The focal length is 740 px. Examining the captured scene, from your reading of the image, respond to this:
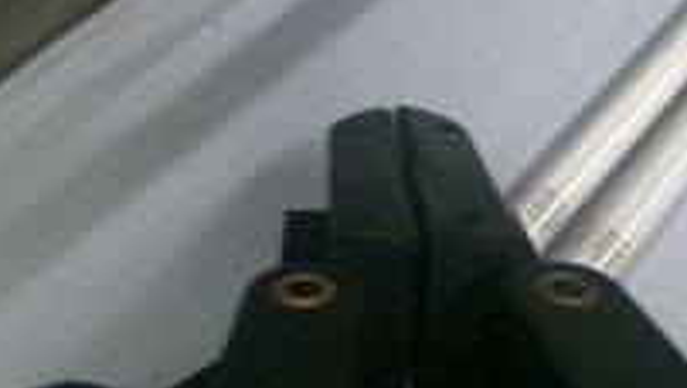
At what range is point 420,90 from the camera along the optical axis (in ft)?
0.405

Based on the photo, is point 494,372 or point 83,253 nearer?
point 494,372

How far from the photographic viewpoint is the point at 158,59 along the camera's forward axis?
0.126 metres

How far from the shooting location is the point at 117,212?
119mm

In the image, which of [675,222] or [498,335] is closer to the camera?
[498,335]

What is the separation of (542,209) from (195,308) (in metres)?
0.056

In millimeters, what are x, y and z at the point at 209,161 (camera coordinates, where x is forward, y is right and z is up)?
(121, -22, 5)

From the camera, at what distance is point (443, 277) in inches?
3.02

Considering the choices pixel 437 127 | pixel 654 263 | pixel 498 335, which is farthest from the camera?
pixel 654 263

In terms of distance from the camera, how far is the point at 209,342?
113 mm

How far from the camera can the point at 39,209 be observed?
11.9cm

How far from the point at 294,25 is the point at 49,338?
0.211ft

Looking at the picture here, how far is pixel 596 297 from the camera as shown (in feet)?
0.231

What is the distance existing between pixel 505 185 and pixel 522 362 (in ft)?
0.180

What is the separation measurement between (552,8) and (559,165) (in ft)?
0.094

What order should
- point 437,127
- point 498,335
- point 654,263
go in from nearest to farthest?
1. point 498,335
2. point 437,127
3. point 654,263

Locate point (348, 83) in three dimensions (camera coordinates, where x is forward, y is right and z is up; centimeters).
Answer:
(12.4, 0.1, 1.9)

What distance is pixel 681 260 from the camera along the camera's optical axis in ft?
0.378

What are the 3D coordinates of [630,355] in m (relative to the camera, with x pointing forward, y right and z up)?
(0.063, 0.024, -0.013)

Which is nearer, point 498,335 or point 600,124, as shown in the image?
point 498,335

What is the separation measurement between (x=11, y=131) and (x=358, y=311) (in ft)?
0.266

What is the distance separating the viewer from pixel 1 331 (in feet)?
0.373
